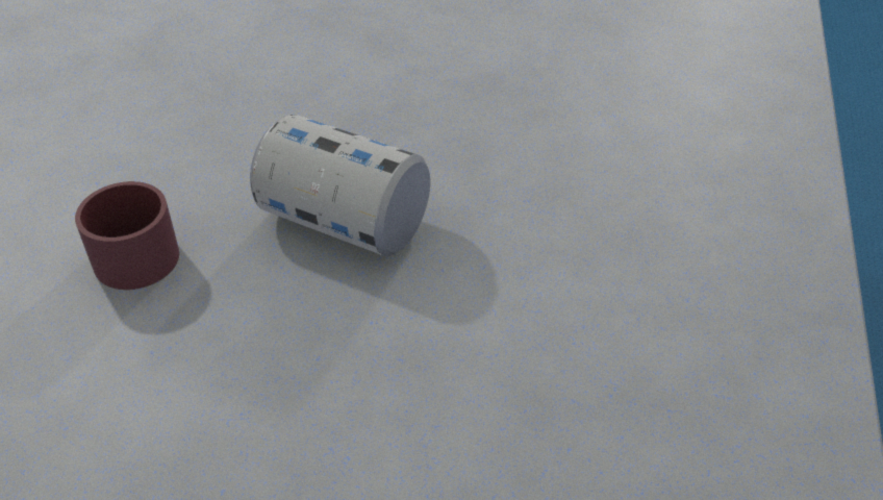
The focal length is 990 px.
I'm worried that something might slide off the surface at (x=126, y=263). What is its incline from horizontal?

About 90 degrees.

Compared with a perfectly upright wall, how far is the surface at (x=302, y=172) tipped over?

About 44 degrees.

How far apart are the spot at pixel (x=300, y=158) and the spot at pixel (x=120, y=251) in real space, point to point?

About 13.5 centimeters.

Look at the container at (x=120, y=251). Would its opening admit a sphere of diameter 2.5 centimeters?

Yes.

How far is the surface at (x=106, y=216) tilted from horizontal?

About 90 degrees.

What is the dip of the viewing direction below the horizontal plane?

About 44 degrees.

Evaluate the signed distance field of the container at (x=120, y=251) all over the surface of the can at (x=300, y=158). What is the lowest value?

About 5.8 centimeters.

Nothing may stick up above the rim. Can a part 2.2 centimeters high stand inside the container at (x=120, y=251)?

Yes.

